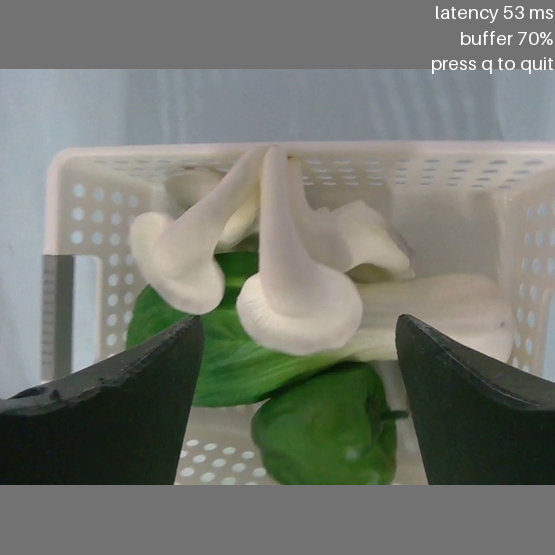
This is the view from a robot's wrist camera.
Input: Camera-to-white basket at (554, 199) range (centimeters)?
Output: Approximately 18 centimeters.
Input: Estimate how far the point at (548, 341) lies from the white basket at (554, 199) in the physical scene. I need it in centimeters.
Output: roughly 7 centimeters
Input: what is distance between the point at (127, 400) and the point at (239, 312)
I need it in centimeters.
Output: Close to 11 centimeters.
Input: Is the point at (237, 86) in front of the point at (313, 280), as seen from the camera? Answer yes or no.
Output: no
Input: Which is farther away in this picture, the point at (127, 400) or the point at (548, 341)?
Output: The more distant is the point at (548, 341).
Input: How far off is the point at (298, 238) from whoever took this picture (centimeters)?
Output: That's 17 centimeters.
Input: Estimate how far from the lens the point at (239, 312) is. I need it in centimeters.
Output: About 19 centimeters from the camera.
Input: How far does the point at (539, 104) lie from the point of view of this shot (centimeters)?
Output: Its depth is about 22 centimeters.
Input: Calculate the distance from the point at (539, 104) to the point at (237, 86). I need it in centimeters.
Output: Around 21 centimeters.
